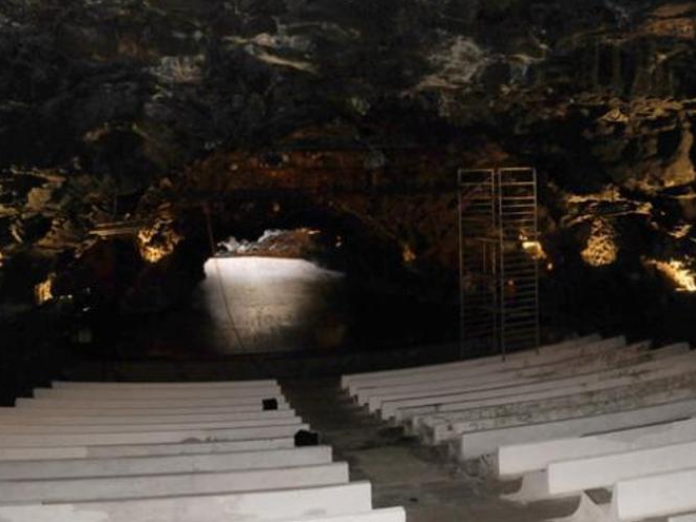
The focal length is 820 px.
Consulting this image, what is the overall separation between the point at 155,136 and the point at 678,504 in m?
6.74

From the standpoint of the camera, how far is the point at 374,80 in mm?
9120

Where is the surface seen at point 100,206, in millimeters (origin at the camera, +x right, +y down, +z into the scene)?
(-3427, -761, 11545)

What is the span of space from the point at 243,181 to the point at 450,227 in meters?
3.95

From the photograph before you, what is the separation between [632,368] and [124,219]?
7690 mm

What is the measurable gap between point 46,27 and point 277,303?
10.6 m

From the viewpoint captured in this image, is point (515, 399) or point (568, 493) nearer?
point (568, 493)

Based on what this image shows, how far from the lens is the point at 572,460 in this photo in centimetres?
531

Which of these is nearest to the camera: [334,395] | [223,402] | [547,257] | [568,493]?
[568,493]

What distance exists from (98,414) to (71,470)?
6.97 feet

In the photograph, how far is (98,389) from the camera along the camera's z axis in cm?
955

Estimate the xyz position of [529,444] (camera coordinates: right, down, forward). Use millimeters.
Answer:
(1313, 1324, 5894)

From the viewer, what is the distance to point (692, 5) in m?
7.20

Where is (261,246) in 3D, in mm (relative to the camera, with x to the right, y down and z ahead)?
(-2760, -469, 26273)

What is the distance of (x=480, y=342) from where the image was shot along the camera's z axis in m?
13.2

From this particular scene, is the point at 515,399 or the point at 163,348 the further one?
the point at 163,348

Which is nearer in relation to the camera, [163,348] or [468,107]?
[468,107]

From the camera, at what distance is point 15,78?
27.3 feet

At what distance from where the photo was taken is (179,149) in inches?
374

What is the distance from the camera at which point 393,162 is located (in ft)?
45.2

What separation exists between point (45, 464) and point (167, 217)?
34.6ft

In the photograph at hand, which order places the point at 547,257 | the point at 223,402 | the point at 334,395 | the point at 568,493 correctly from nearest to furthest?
the point at 568,493
the point at 223,402
the point at 334,395
the point at 547,257

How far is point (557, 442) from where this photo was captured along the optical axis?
5.89 m
